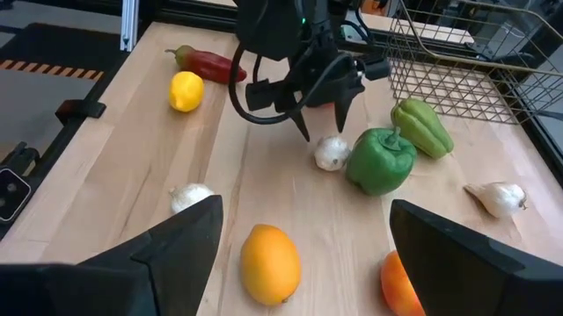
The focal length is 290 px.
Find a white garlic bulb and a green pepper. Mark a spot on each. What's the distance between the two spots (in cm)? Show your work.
White garlic bulb: pixel (188, 194), depth ≈ 30.3 cm
Green pepper: pixel (382, 157), depth ≈ 32.9 cm
Gap in the image plane ≈ 21.8 cm
Depth gap = 32.9 - 30.3 = 2.6 cm
Straight-line distance = sqrt(gap in the image plane^2 + depth gap^2) = sqrt(21.8^2 + 2.6^2) = 22.0 cm
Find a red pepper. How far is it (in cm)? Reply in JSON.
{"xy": [206, 64], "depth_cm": 46.6}
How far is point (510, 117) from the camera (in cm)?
53.4
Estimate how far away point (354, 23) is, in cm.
58.6
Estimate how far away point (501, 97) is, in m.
0.57
